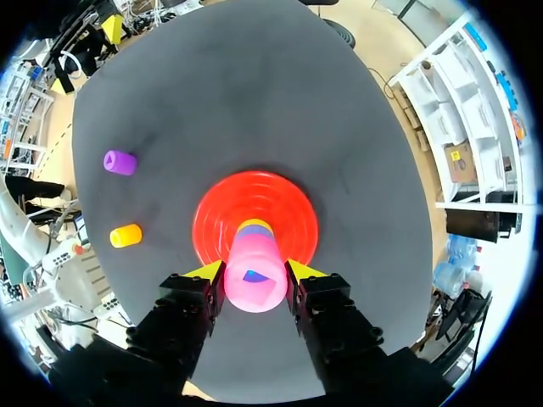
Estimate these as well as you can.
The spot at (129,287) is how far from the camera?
0.246 m.
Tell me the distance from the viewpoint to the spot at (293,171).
0.242 m.
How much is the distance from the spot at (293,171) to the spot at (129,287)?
0.368 m.
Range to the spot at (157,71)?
0.240 m.
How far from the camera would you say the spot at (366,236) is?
0.242 m.
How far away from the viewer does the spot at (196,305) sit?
0.074 m.
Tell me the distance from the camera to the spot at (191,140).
0.243 m.
